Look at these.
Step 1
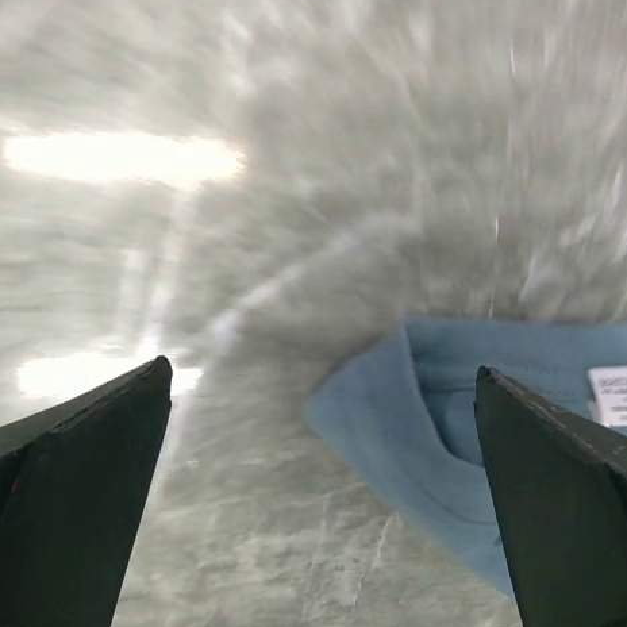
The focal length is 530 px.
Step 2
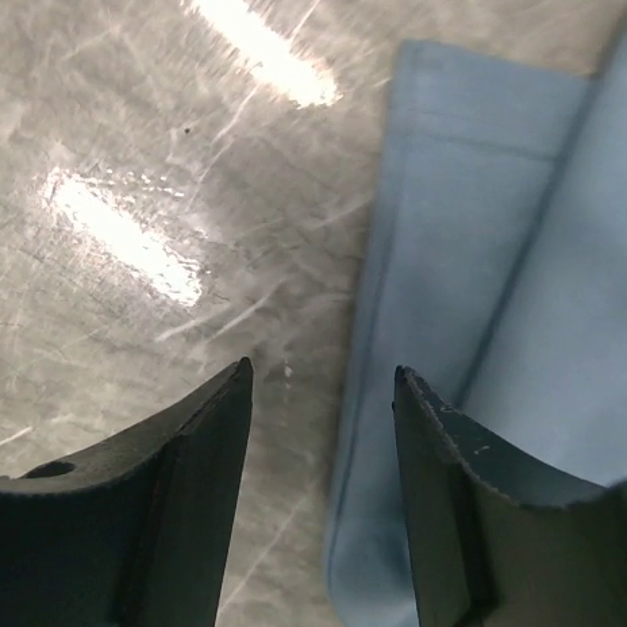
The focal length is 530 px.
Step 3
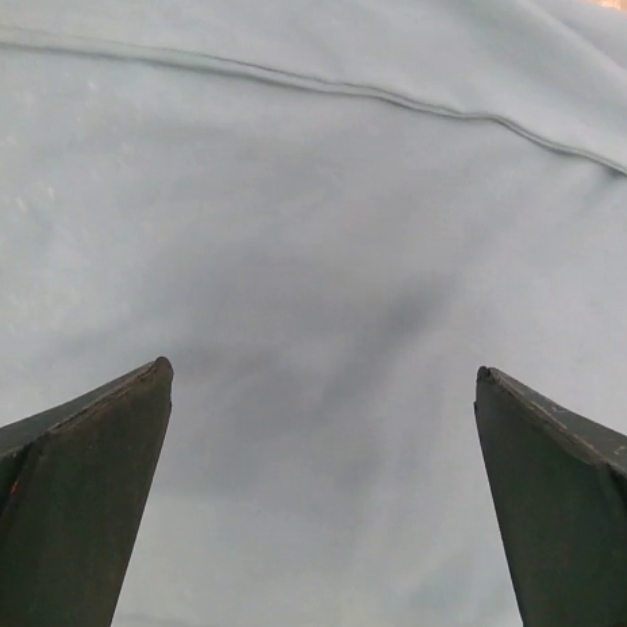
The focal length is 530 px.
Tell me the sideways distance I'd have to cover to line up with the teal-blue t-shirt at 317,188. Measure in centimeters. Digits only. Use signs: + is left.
+0.8

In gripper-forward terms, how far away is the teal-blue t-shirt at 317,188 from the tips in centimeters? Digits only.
13.0

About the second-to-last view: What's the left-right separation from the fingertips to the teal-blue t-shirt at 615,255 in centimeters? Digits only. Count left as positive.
-8.7

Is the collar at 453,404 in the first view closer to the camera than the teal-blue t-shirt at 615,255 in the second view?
No

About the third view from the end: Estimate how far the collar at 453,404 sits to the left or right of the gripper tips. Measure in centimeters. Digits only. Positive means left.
-4.6

